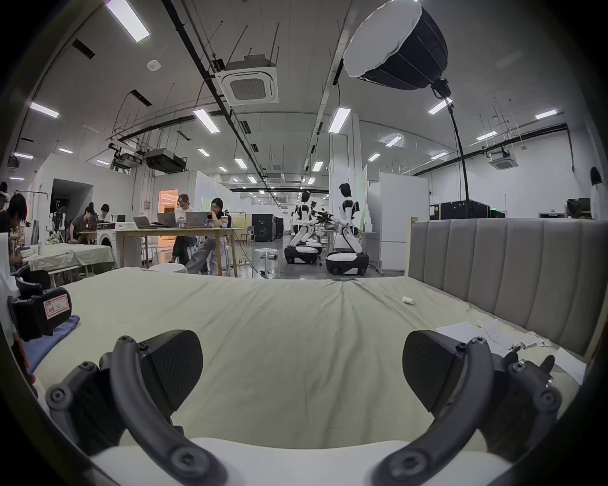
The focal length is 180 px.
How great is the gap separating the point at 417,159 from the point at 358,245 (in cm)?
765.5

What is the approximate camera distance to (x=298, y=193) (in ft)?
28.681

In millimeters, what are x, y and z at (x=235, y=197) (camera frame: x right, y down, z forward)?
(-3538, -2368, 8646)

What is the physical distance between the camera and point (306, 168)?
327.92 inches

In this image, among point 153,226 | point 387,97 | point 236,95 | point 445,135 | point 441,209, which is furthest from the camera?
point 445,135

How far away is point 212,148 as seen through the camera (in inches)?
295.56

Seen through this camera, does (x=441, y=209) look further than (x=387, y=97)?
No

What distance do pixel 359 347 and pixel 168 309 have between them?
60.9 cm

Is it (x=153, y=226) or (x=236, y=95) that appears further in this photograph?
(x=236, y=95)

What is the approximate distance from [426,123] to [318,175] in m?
5.656

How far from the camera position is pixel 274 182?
29.316ft

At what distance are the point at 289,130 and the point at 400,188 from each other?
5852 millimetres

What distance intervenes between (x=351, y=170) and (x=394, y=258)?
387.9 cm

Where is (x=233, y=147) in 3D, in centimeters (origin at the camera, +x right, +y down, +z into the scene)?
(-344.7, -466.6, 756.4)

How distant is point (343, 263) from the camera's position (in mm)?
2782

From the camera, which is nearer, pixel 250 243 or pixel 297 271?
pixel 297 271

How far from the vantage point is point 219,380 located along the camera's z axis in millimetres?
248

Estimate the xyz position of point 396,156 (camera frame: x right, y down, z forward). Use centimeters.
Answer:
(457.5, -428.1, 750.4)

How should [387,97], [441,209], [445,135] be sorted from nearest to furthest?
[441,209], [387,97], [445,135]

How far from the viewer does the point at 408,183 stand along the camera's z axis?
2.743 metres

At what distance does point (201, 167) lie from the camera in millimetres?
8128

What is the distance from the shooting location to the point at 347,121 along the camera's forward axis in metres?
5.493

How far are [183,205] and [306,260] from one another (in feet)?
8.233
